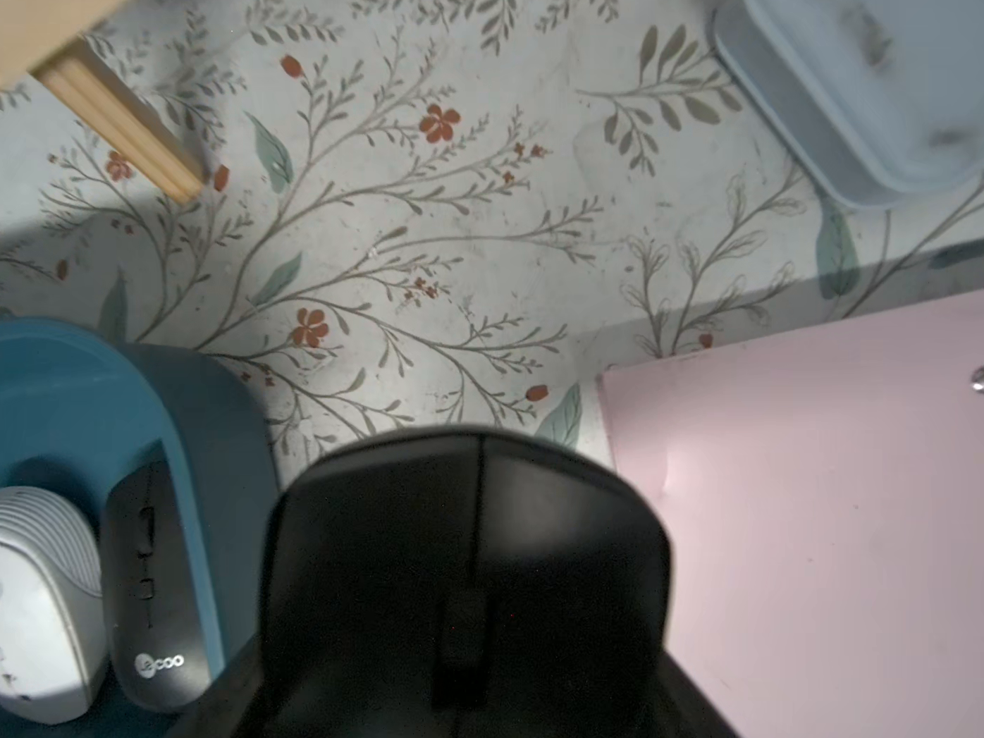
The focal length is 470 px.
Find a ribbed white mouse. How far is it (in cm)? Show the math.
Location: (19, 553)
Opposite edges: (12, 487), (33, 720)
Span in the image = sqrt((33 - 12)**2 + (720 - 487)**2) = 234 px
True span ~ 9.8 cm
Distance from the camera = focal length * true span / span in the image = 470 * 9.8 / 234 = 19.7 cm
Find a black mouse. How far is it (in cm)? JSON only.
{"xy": [155, 633], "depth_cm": 18.0}
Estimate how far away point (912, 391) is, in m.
0.147
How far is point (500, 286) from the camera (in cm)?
18.3
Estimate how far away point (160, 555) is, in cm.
18.2
